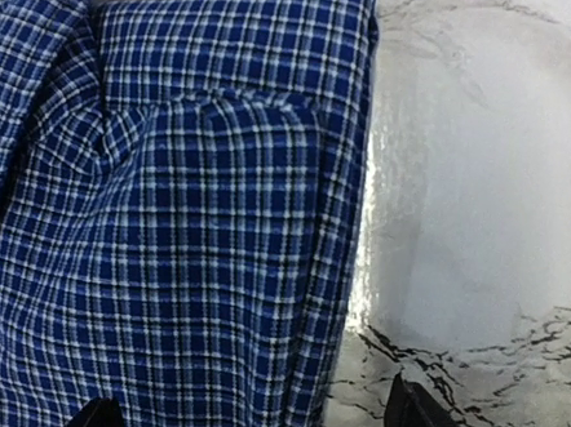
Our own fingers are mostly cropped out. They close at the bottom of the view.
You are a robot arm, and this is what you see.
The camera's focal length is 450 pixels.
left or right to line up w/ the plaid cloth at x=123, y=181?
left

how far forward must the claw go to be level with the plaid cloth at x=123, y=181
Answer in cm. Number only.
3.7

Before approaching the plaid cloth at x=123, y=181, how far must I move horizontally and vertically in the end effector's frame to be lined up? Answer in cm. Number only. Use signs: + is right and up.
-3.0, 4.4

